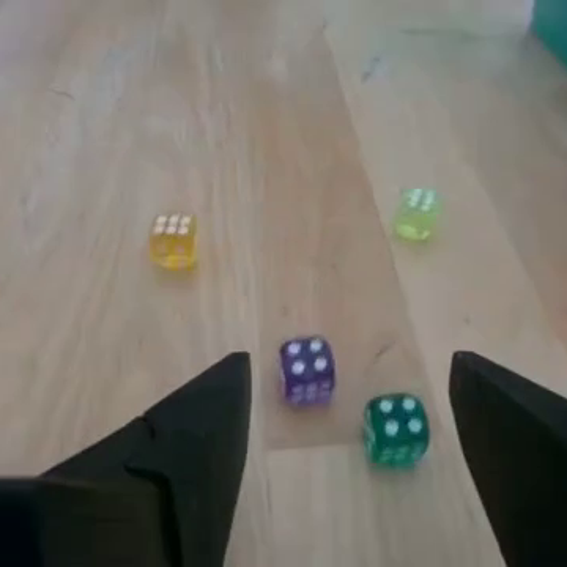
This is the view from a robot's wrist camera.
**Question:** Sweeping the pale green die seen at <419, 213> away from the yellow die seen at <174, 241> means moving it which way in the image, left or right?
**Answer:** right

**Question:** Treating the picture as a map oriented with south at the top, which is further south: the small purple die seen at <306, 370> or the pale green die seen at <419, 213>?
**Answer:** the pale green die

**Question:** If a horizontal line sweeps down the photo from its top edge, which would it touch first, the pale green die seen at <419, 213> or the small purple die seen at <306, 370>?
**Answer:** the pale green die

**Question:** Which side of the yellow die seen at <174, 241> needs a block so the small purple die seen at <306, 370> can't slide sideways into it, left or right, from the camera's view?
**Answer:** right

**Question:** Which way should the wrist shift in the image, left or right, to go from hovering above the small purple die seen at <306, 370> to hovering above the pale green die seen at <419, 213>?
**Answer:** right

